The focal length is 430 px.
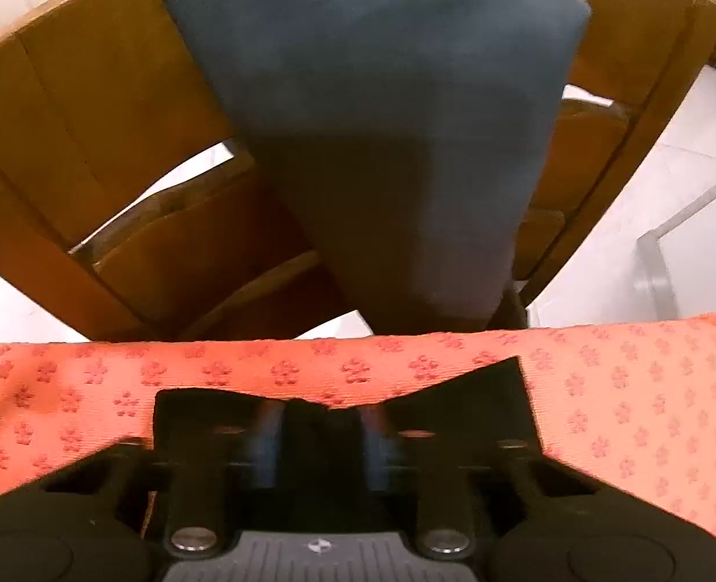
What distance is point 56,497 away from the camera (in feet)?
0.176

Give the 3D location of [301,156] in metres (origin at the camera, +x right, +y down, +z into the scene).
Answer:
(-0.024, -0.059, 0.180)

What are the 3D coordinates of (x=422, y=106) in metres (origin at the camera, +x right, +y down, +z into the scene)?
(0.028, -0.077, 0.168)

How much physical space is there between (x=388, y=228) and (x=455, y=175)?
0.042 metres

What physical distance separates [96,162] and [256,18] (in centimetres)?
8.4

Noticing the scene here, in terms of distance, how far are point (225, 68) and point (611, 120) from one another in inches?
10.33

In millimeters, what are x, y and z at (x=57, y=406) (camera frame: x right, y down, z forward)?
(-148, 56, 170)

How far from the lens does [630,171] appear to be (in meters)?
0.292

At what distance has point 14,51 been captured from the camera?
0.094 m

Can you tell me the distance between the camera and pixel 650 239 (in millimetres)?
1152

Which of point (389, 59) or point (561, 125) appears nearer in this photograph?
point (389, 59)

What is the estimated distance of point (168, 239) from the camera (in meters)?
0.196

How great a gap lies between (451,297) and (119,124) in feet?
0.611

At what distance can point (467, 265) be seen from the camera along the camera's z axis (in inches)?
8.74

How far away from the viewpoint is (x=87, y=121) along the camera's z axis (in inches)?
5.15

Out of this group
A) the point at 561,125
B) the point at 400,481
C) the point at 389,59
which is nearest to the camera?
the point at 400,481

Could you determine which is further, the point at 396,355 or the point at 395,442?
the point at 396,355

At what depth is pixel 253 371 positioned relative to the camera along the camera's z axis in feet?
0.621

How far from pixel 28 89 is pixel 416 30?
0.147m

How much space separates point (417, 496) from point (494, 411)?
0.127m

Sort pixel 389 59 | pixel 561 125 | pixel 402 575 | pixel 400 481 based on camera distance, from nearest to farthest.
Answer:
pixel 402 575 → pixel 400 481 → pixel 389 59 → pixel 561 125

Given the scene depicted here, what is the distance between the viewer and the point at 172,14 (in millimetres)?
127

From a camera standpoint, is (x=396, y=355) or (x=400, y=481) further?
(x=396, y=355)
